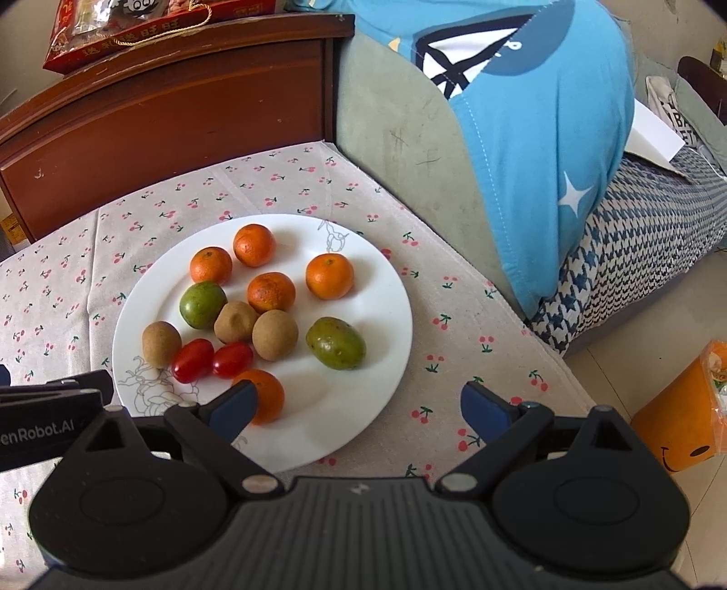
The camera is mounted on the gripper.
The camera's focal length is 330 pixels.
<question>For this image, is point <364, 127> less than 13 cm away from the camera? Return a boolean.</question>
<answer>False</answer>
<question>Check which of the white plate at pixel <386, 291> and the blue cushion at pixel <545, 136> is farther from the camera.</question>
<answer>The white plate.</answer>
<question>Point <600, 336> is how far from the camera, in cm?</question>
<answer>56.8 cm.</answer>
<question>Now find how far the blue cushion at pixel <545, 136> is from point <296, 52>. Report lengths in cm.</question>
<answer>29.6 cm.</answer>
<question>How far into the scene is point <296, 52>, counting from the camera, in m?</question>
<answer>0.295 m.</answer>
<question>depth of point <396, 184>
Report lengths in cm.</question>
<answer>31.0 cm.</answer>
